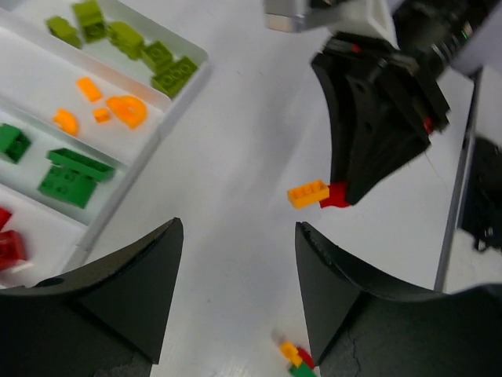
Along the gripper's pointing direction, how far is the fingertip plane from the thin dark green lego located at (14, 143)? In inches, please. 6.7 inches
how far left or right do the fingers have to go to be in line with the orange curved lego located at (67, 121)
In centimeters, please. left by 22.1 centimeters
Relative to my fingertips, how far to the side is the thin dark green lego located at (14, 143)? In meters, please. left by 0.257 meters
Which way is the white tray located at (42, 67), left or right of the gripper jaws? left
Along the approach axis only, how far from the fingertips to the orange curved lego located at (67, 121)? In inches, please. 8.6 inches
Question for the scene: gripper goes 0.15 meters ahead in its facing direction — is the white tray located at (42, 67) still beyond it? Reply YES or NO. YES
